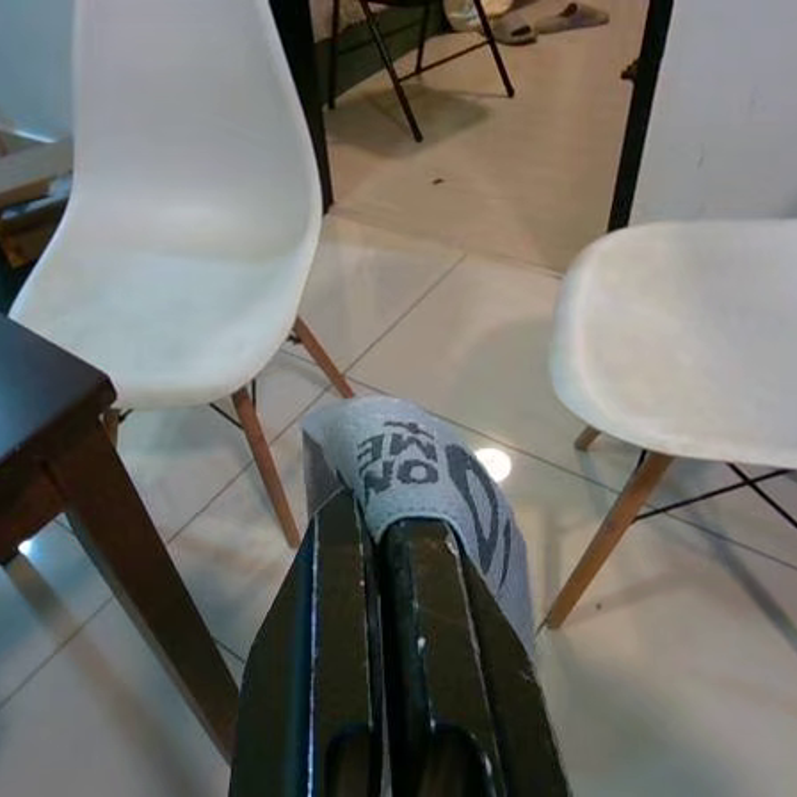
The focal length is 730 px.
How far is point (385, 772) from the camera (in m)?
0.071
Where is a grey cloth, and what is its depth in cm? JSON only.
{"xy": [385, 449], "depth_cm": 10.3}
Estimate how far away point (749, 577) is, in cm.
102.3
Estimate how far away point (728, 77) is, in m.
1.031
